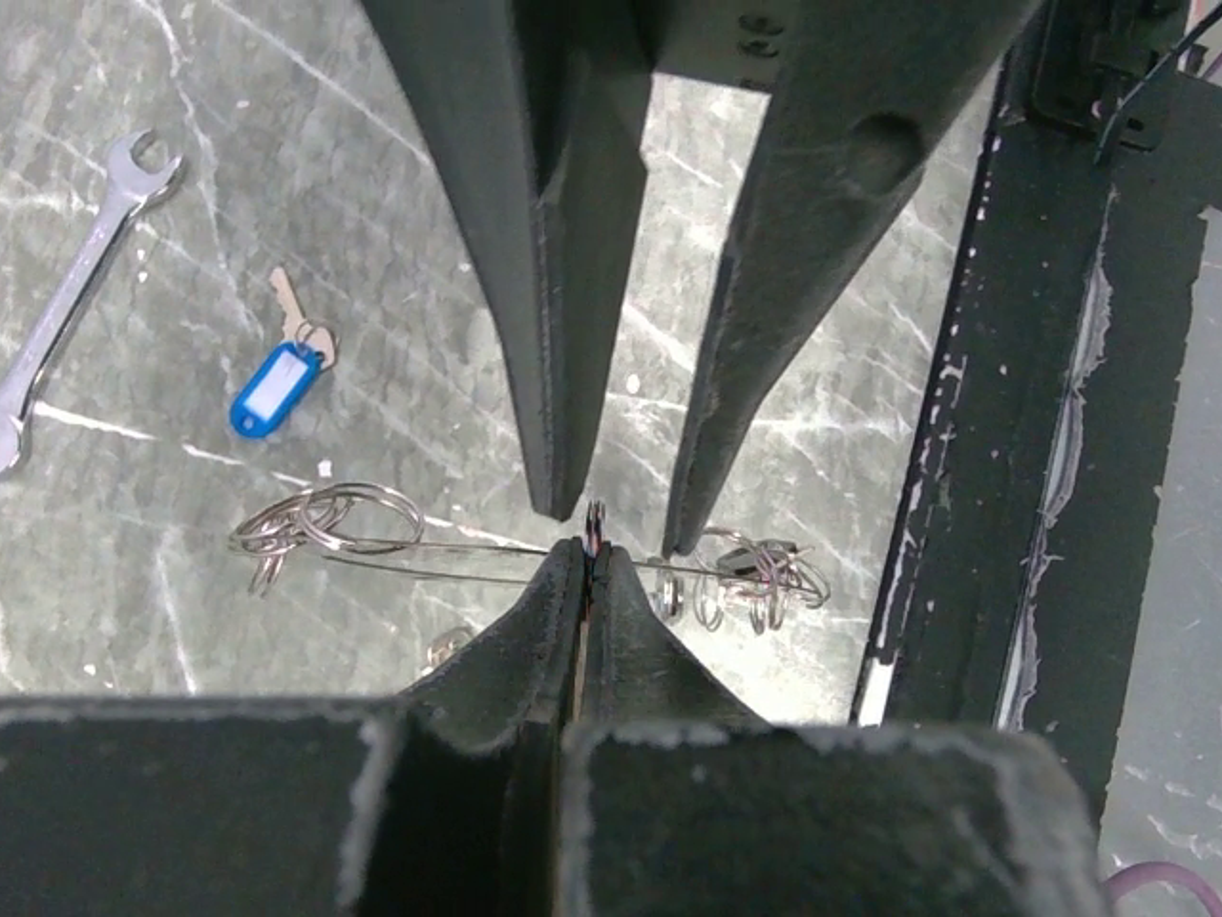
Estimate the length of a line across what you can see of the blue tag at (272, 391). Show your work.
Physical size ≈ 4.8 cm
Edges: (240, 435), (306, 347)
Size in the image = √((306 - 240)² + (435 - 347)²) = 110 px
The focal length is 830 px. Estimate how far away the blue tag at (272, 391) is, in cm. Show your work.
Depth = focal length · physical size / size in the image = 830 · 4.8 / 110 = 36.2 cm
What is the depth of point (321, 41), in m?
0.391
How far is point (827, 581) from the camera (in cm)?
37.5
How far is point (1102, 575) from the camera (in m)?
0.379
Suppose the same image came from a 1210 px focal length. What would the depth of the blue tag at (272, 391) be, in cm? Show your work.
Depth = focal length · physical size / size in the image = 1210 · 4.8 / 110 = 52.8 cm
